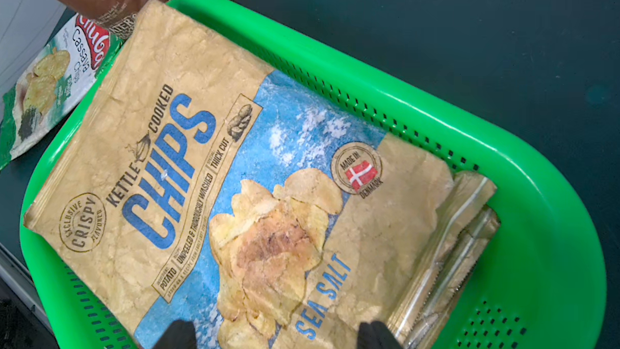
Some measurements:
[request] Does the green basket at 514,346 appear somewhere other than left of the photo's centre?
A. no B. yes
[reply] B.
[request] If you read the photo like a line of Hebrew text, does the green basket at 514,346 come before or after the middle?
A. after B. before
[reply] B.
